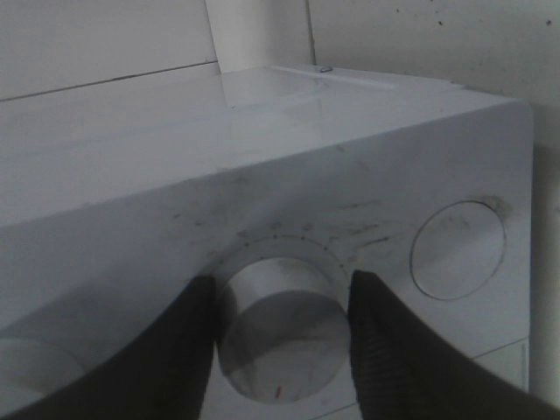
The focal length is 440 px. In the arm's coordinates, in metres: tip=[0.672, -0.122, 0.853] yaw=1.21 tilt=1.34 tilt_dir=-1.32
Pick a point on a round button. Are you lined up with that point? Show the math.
Round button: at (458, 248)
Going straight down, the gripper lands at: (280, 306)
Error right in the image ≈ -0.008 m, ignoring height (the point only appears right of the landing spot because of the viewpoint)
Error up in the image ≈ -0.013 m, ignoring height (the point only appears above the landing spot because of the viewpoint)
Image right, in the arm's axes = (cos(yaw), sin(yaw)) = (cos(1.21), sin(1.21)) = (0.353, 0.936)
Image up, in the arm's axes = (-sin(yaw), cos(yaw)) = (-0.936, 0.353)
Move = error right × image right + error up × image up = -0.008 × (0.353, 0.936) + (-0.013) × (-0.936, 0.353) = (0.009, -0.012) m
Goal = tip + move = (0.672, -0.122) + (0.009, -0.012) = (0.681, -0.134) m
Distance to move = √(0.009² + (-0.012)²) = 0.015 m
Lined up (within 0.02 m)? 0.015 < 0.02, so yes
